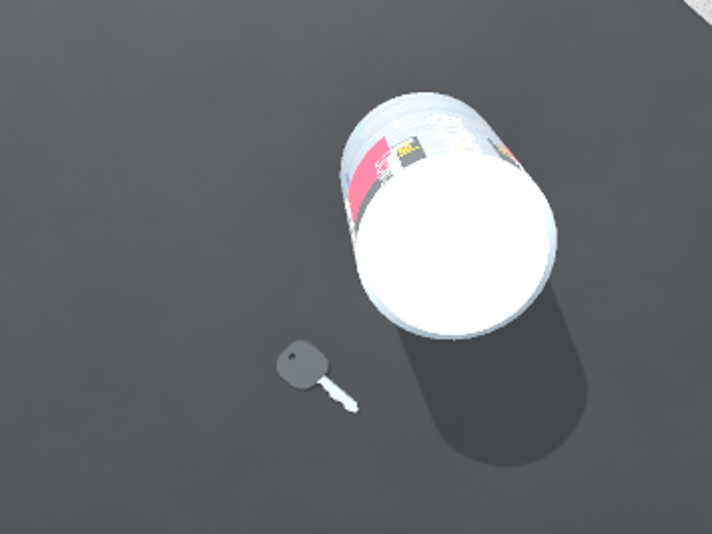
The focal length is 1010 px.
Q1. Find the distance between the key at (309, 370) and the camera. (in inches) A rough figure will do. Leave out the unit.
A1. 20

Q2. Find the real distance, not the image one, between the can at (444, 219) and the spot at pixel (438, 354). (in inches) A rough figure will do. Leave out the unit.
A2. 6

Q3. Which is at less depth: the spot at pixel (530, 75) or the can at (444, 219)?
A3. can at (444, 219)

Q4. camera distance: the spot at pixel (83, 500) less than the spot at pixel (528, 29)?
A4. no

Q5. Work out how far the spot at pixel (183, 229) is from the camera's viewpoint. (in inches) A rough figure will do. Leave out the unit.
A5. 19

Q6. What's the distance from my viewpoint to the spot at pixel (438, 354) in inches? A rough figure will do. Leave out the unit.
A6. 20

